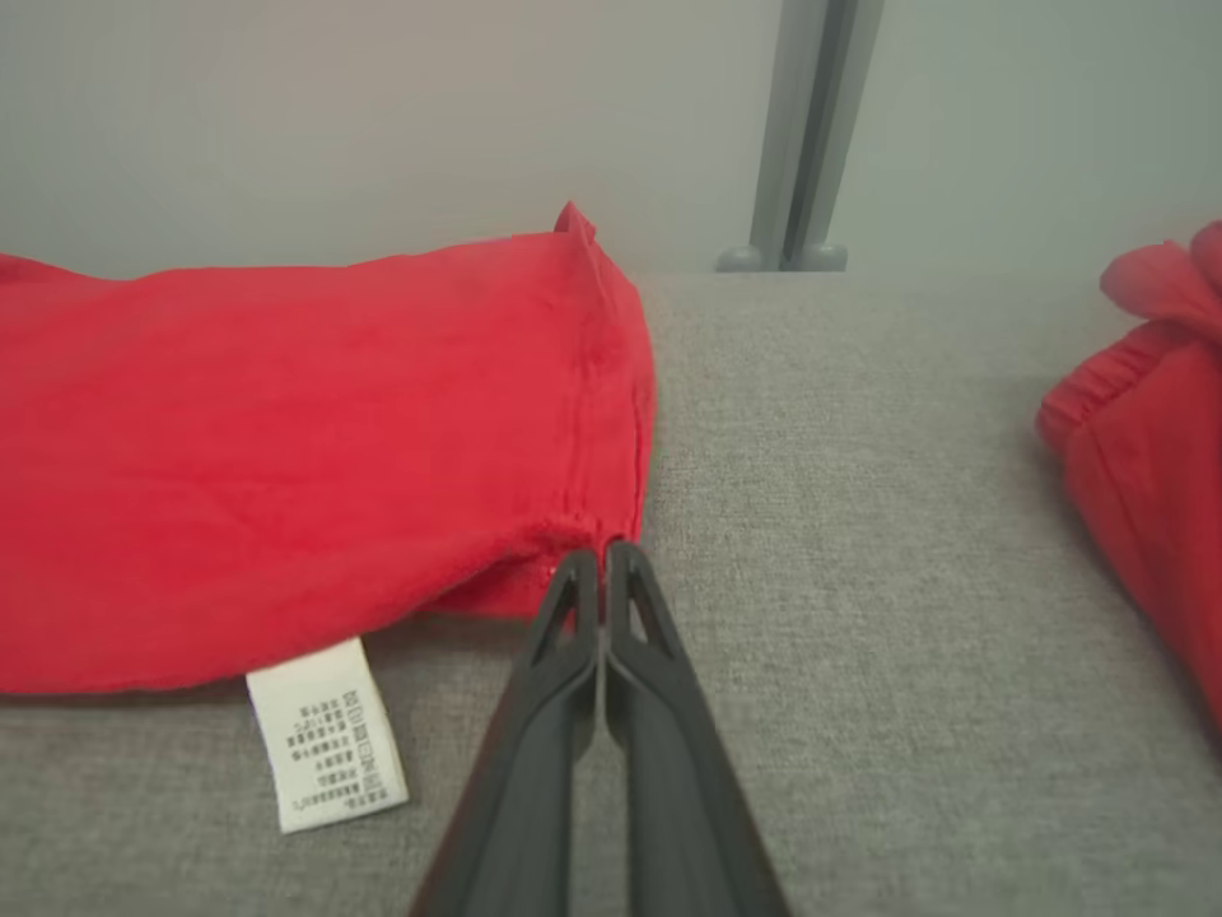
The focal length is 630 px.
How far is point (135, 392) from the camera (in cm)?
20.1
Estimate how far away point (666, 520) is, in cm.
17.6
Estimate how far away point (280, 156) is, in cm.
51.4
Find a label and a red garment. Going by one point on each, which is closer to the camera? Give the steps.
Label: at (318, 704), depth ≈ 12.7 cm
Red garment: at (138, 482), depth ≈ 17.5 cm
Depths: 12.7 < 17.5
Closer: label
